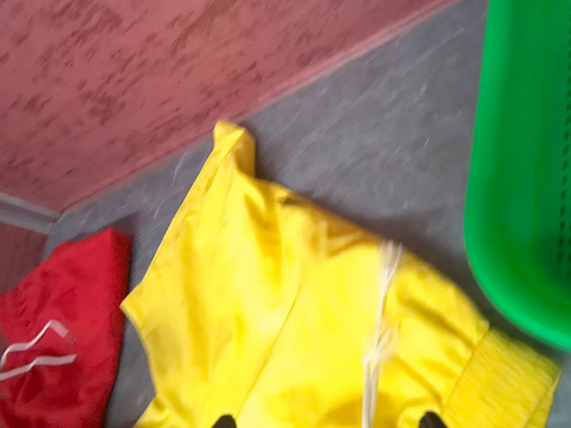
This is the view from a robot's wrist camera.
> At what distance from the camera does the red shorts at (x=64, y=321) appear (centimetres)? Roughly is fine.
It's about 58 centimetres away.
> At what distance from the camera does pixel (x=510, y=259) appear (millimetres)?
192 millimetres.
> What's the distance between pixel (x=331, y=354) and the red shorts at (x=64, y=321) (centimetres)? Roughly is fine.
My estimate is 49 centimetres.
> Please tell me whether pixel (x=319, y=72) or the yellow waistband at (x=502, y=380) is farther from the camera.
Pixel (x=319, y=72) lies farther out.
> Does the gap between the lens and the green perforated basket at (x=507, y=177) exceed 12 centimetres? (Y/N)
Y.
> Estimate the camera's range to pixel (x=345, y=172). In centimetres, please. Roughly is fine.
That's 39 centimetres.
